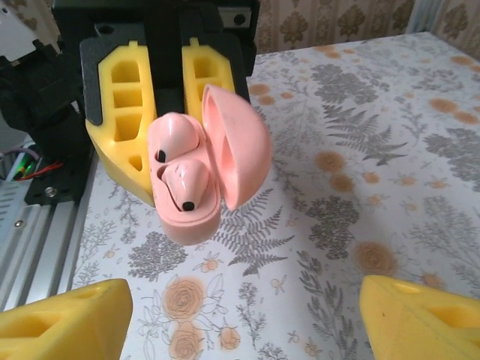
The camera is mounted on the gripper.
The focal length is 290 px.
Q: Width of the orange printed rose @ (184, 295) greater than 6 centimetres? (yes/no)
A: no
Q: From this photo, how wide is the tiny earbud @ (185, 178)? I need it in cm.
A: around 1.3 centimetres
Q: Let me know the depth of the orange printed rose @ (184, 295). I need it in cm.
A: around 28.3 centimetres
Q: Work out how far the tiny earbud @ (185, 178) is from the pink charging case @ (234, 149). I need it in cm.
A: around 1.7 centimetres
